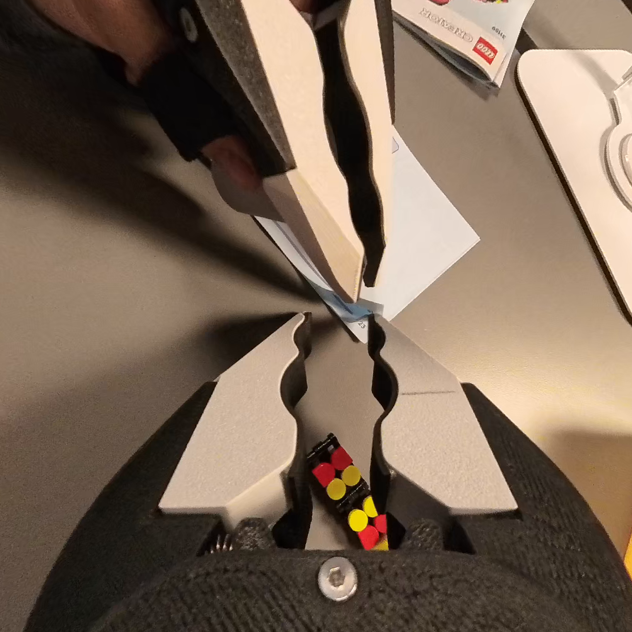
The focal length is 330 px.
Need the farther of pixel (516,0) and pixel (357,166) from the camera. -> pixel (516,0)
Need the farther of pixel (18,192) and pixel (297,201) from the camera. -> pixel (18,192)
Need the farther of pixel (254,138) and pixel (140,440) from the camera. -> pixel (140,440)
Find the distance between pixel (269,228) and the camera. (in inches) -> around 6.4 inches
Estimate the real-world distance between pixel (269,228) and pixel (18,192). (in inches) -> around 3.8 inches
